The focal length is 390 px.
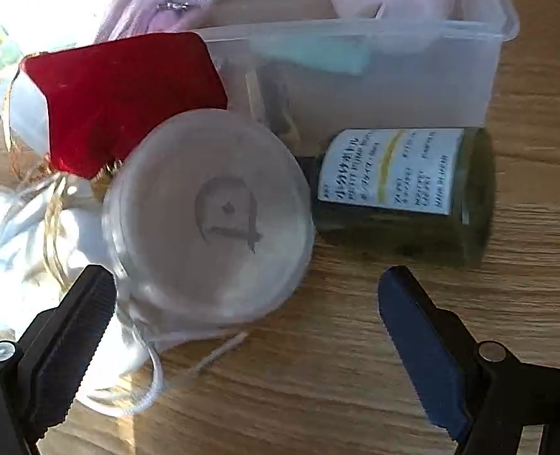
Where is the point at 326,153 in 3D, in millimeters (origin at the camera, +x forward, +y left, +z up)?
(121, -15, 23)

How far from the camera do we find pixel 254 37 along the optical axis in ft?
0.357

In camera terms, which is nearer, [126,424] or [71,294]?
[71,294]

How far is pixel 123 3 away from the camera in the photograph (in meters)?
0.232

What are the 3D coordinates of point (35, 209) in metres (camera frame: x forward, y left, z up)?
(0.134, 0.097, 0.004)

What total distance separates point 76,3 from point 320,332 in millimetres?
336

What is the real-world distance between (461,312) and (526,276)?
29 mm

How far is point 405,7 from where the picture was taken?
0.147 m

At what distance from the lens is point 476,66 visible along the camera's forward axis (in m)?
0.099

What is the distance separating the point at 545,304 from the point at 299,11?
0.220 m

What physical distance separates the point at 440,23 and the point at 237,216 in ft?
0.266

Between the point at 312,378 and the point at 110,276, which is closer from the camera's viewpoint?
the point at 110,276

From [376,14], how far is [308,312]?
0.131m

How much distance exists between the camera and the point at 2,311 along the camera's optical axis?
127 mm

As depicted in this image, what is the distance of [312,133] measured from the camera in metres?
0.150

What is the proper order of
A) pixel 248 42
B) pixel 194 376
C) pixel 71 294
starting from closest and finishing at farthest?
pixel 71 294, pixel 248 42, pixel 194 376

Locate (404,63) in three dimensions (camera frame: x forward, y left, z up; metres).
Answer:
(0.105, -0.038, 0.047)

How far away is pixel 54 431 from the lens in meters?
0.133

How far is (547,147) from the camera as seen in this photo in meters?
0.141

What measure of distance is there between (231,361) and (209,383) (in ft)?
0.038

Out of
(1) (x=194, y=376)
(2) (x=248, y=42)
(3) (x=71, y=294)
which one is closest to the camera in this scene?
(3) (x=71, y=294)

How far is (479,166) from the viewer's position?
9.9 centimetres

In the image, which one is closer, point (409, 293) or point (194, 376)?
point (409, 293)
